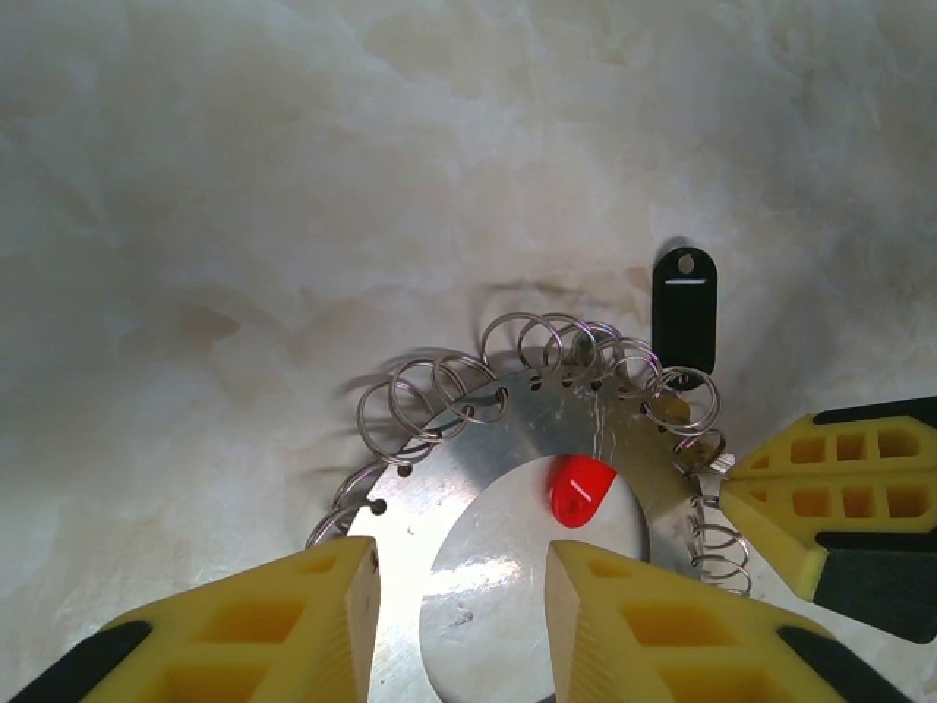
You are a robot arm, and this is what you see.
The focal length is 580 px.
**Question:** How far does the camera sit from the red key at (583, 479) (millimeters)? Reply in plain English.
**Answer:** From where the picture was taken, the red key at (583, 479) is about 178 mm away.

**Question:** What's the real length of the black tag at (684, 293), longest dimension (millimeters)? Reply in plain English.
**Answer:** The real-world length of the black tag at (684, 293) comes to approximately 41 mm.

**Question:** Estimate depth: the black tag at (684, 293). Report lengths in millimeters. Reply in plain English.
**Answer:** The z-distance from the camera to the black tag at (684, 293) is 196 mm.

